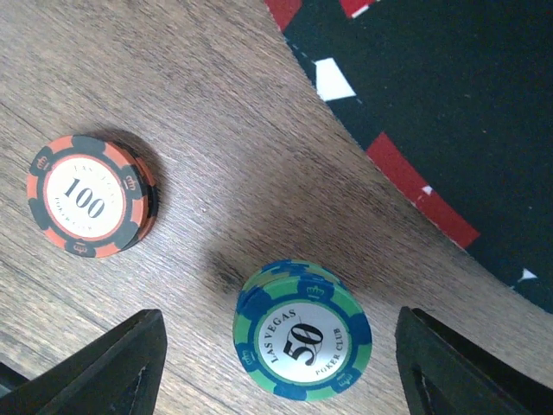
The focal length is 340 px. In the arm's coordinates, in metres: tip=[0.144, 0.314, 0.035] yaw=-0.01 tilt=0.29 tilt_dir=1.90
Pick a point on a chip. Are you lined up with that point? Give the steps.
Chip: pixel (87, 192)
Going straight down, the gripper lands at: (281, 325)
Gap right in the picture ≈ -0.062 m
Gap up in the picture ≈ 0.037 m
Picture right, in the arm's axes = (cos(yaw), sin(yaw)) = (cos(-0.01), sin(-0.01)) = (1.000, -0.010)
Picture up, in the arm's axes = (-sin(yaw), cos(yaw)) = (0.010, 1.000)
Move = gap right × picture right + gap up × picture up = -0.062 × (1.000, -0.010) + 0.037 × (0.010, 1.000) = (-0.062, 0.038) m
Goal = tip + move = (0.144, 0.314) + (-0.062, 0.038) = (0.082, 0.352) m
Distance to move = √((-0.062)² + 0.038²) = 0.073 m
Lined up (within 0.02 m)? 0.073 ≥ 0.02, so no
